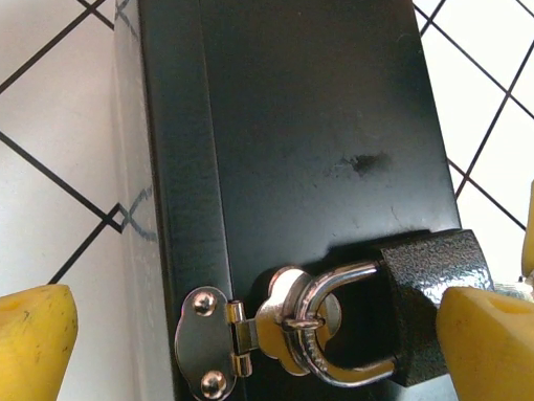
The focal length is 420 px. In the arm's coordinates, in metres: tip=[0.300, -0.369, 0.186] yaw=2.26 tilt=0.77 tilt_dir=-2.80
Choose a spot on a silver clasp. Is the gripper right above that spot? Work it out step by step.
Silver clasp: at (216, 348)
Where the gripper would land: (256, 307)
Error right in the picture ≈ -0.009 m
Error up in the picture ≈ -0.008 m
Picture right, in the arm's axes = (cos(yaw), sin(yaw)) = (cos(2.26), sin(2.26)) = (-0.636, 0.772)
Picture up, in the arm's axes = (-sin(yaw), cos(yaw)) = (-0.772, -0.636)
Move = error right × picture right + error up × picture up = -0.009 × (-0.636, 0.772) + (-0.008) × (-0.772, -0.636) = (0.012, -0.002) m
New position = tip + move = (0.300, -0.369) + (0.012, -0.002) = (0.312, -0.371) m
Distance to move = √(0.012² + (-0.002)²) = 0.012 m
Lined up (within 0.02 m)? 0.012 < 0.02, so yes
